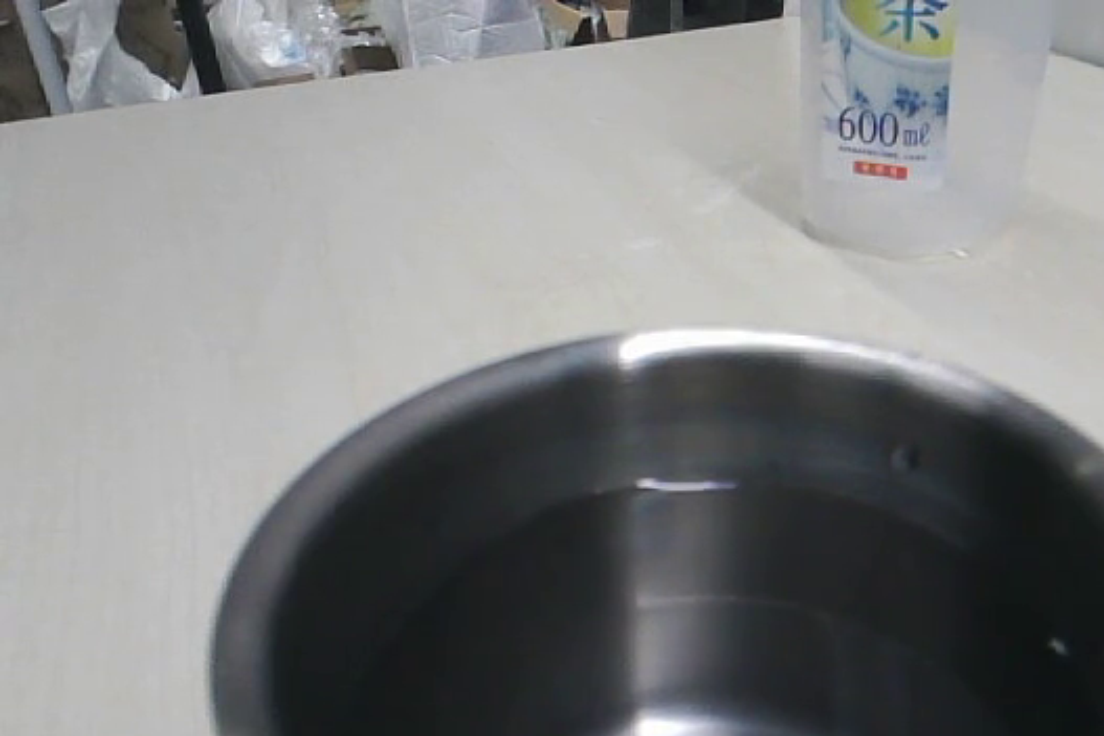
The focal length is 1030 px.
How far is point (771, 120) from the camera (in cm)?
45.8
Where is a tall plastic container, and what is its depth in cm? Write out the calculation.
Position in the image: (918, 89)
Opposite edges: (803, 128), (1031, 128)
Size in pixels = 1031 - 803 = 228 px
Actual size ≈ 7.0 cm
Distance = focal length · actual size / size in pixels = 1030 · 7.0 / 228 = 31.6 cm
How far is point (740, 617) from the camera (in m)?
0.137
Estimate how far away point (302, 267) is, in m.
0.342
